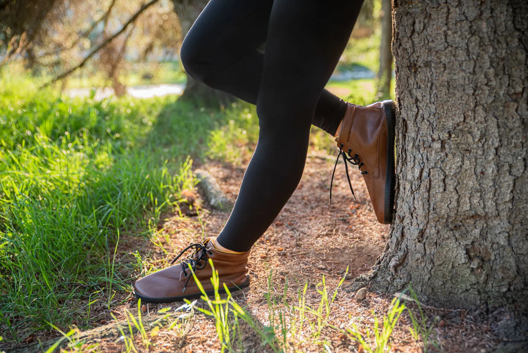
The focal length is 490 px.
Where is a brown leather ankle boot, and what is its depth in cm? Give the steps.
Position in the image: (371, 152)
Endpoints: (361, 105), (381, 222)
Size in the image = sqrt((381 - 361)**2 + (222 - 105)**2) = 119 px
Physical size ~ 25.9 cm
Distance = focal length * physical size / size in the image = 490 * 25.9 / 119 = 106.6 cm
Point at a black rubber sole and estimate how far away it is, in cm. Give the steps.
Position in the image: (389, 161)
Endpoints: (388, 223), (390, 101)
Size in the image = sqrt((390 - 388)**2 + (223 - 101)**2) = 122 px
Physical size ~ 26.6 cm
Distance = focal length * physical size / size in the image = 490 * 26.6 / 122 = 106.8 cm
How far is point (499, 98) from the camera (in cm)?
90.2
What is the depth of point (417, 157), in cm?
99.0
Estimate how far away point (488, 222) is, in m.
0.94
